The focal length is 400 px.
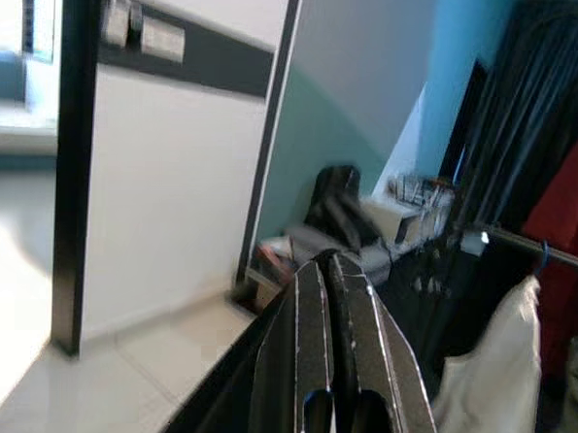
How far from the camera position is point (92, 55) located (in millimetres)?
1046

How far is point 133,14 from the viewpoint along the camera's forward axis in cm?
109.4

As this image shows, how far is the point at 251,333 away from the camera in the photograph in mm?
104

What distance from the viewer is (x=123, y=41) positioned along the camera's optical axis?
1090 mm

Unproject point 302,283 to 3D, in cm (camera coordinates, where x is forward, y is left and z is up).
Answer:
(9.0, -0.3, -1.5)

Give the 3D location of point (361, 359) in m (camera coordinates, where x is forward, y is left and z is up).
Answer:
(0.070, -0.013, -0.025)

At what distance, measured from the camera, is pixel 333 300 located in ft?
0.280

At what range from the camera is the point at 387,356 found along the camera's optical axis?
0.071m

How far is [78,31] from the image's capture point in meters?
1.025

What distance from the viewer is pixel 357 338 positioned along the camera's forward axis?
0.241 feet

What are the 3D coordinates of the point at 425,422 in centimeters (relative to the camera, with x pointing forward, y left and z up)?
(6.3, -2.2, -3.3)

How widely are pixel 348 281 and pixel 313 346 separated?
2.2cm

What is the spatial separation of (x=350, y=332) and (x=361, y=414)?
0.014 meters

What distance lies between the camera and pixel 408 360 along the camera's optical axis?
0.072 m
